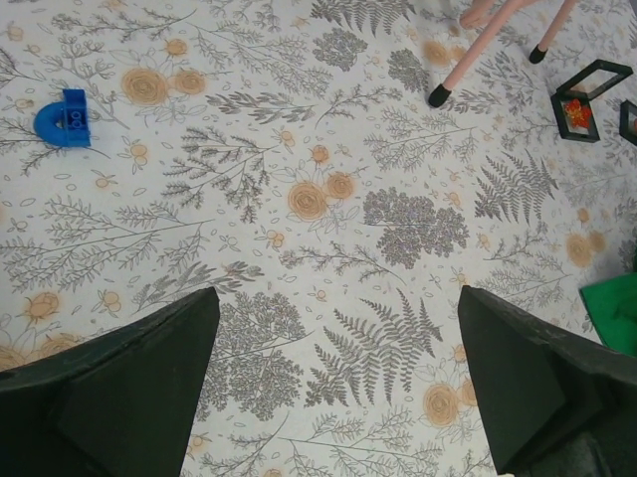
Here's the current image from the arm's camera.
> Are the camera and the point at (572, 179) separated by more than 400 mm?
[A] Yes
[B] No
A
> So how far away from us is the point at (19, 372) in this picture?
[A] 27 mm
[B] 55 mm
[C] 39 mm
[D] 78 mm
D
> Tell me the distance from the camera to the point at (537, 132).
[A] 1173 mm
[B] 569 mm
B
